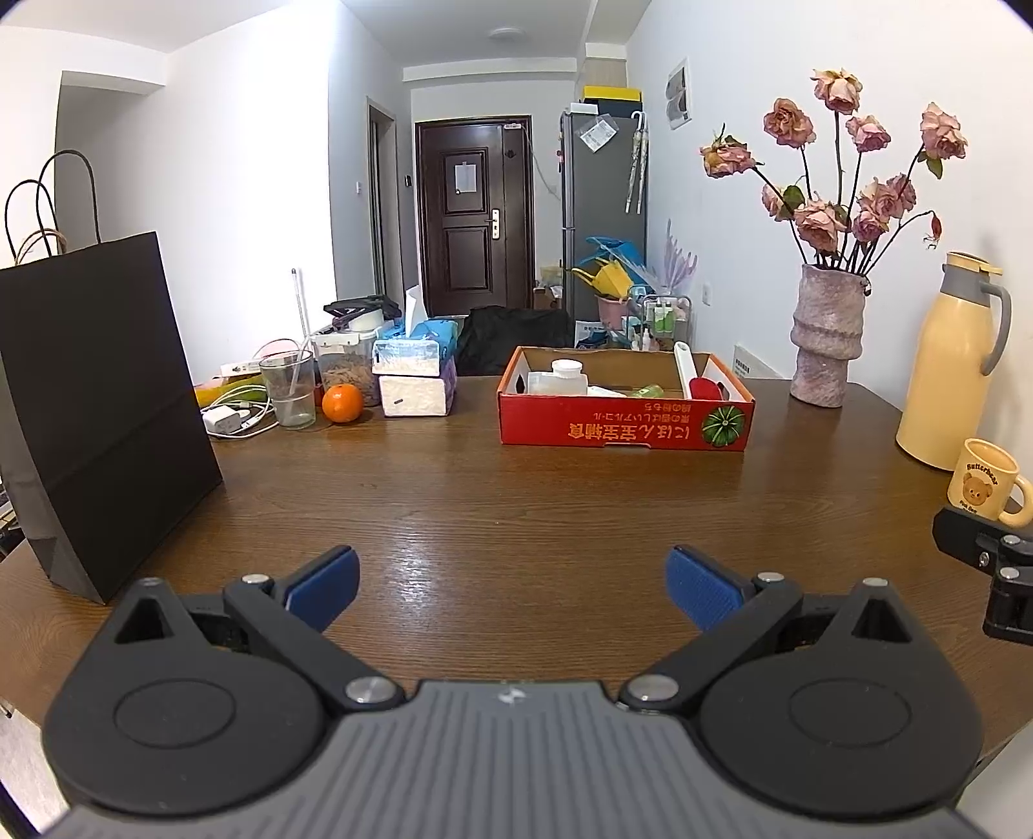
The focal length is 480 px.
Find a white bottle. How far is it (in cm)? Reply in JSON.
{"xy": [565, 380], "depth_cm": 65.8}
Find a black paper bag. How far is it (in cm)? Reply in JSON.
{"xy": [105, 450], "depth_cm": 34.6}
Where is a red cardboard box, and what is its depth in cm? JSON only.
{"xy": [672, 421], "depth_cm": 57.5}
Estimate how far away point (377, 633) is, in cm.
33.4
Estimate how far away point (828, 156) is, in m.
0.903
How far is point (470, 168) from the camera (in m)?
4.310
